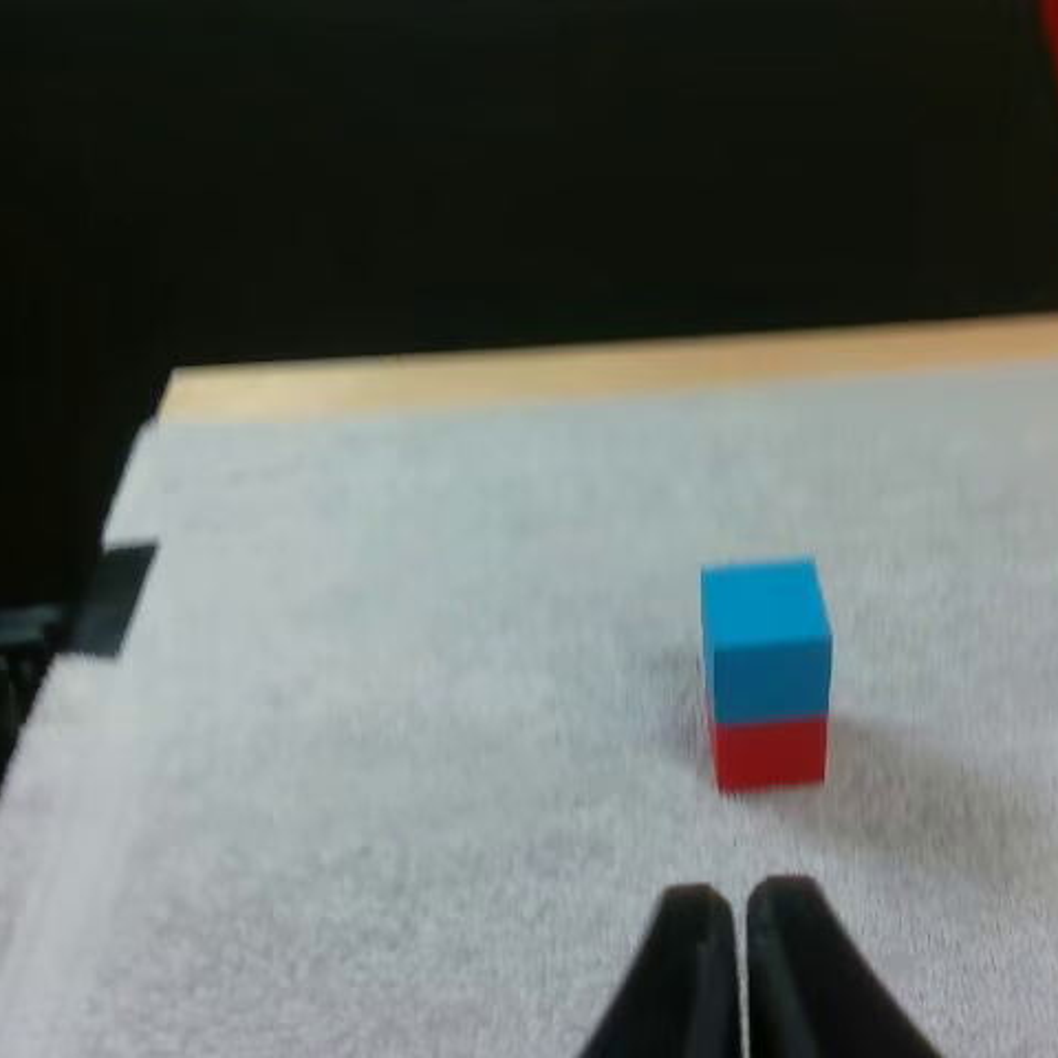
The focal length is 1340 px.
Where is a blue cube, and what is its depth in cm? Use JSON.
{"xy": [763, 638], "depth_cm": 42.2}
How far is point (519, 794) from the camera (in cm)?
47.2
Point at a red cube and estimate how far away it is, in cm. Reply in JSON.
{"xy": [768, 750], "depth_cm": 45.7}
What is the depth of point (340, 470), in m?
0.608
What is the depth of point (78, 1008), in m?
0.419
